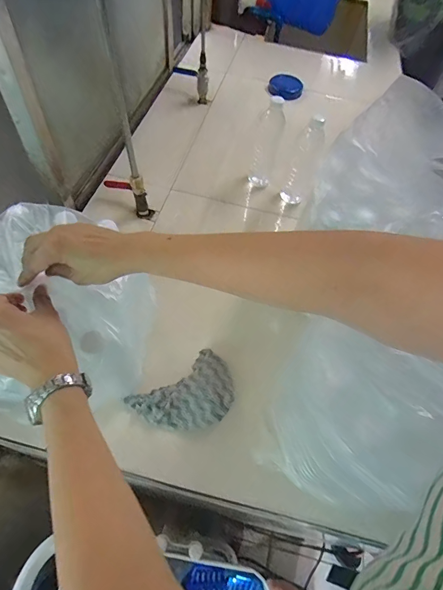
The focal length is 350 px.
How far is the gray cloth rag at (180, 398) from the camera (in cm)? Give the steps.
Edge pixels: (139, 415), (225, 362)
Actual size ≈ 16.4 cm
Size in pixels = √((225 - 139)² + (415 - 362)²) = 101 px
Distance from the camera = focal length × actual size / size in pixels = 350 × 16.4 / 101 = 56.8 cm
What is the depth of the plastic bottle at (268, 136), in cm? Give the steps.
Edge pixels: (277, 96), (253, 187)
Actual size ≈ 22.7 cm
Size in pixels = √((277 - 253)² + (187 - 96)²) = 94 px
Distance from the camera = focal length × actual size / size in pixels = 350 × 22.7 / 94 = 84.5 cm
